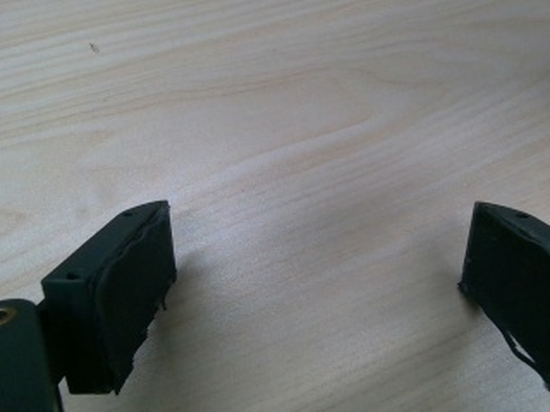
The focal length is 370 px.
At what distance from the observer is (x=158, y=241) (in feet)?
0.271

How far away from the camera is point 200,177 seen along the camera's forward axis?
0.118m

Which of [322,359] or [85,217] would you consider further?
[85,217]

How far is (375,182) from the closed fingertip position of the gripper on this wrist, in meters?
0.023

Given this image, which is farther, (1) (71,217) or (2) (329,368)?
(1) (71,217)

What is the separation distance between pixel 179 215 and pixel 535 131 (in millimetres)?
121

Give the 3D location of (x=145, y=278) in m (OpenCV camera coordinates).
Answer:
(-0.026, 0.015, 0.076)

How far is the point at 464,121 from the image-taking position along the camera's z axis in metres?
0.126

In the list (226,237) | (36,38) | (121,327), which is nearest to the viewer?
(121,327)

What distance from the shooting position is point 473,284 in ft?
0.282

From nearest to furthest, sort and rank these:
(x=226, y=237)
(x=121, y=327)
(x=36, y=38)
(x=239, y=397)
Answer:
(x=121, y=327)
(x=239, y=397)
(x=226, y=237)
(x=36, y=38)

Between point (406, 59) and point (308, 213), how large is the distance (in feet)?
0.255

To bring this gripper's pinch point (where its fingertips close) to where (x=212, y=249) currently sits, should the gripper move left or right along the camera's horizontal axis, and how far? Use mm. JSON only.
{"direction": "left", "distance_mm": 32}

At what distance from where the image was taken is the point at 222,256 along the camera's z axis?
0.106 metres

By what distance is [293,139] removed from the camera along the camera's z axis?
124 millimetres

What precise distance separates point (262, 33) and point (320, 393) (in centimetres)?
13.1

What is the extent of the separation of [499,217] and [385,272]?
0.034 metres

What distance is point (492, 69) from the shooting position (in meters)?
0.137

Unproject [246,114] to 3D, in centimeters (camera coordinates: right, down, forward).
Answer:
(-1.0, -3.2, 13.0)

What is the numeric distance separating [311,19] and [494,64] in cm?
7.4

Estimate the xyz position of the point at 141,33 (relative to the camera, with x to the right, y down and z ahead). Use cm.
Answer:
(-5.4, -7.0, 15.2)

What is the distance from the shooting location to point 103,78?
0.141 m

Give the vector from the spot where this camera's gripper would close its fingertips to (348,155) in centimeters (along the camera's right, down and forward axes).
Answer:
(1.0, -2.4, 0.8)

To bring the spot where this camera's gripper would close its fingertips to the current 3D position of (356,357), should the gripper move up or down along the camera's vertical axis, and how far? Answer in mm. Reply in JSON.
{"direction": "down", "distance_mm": 30}

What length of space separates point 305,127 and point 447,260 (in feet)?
0.202

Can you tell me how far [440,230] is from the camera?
10.7 centimetres

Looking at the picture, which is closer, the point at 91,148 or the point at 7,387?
the point at 7,387
